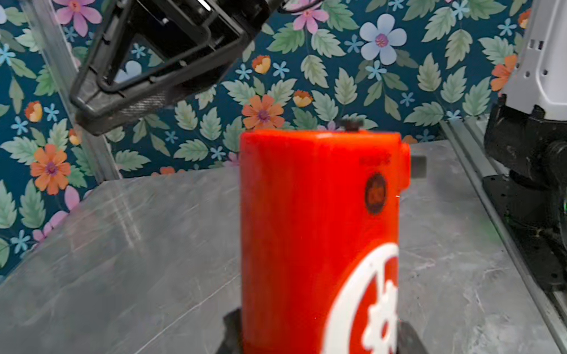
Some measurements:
Question: Who is nearer to the camera, the point at (x=387, y=74) or the point at (x=378, y=282)?
Answer: The point at (x=378, y=282) is nearer the lens.

Question: Which sits in front relative to the camera, the point at (x=177, y=321) or the point at (x=317, y=18)?
Answer: The point at (x=177, y=321) is closer.

Question: I'm trying to tell which is farther from the camera, the point at (x=435, y=266) or the point at (x=155, y=208).
Answer: The point at (x=155, y=208), by depth.

Question: What's the z-distance of the point at (x=531, y=81) from the camera, in cm?
Answer: It's 35.0 centimetres away.

Question: Between the point at (x=317, y=18) and the point at (x=387, y=74), how far is it, in cm?
Answer: Straight line: 16.9 centimetres.

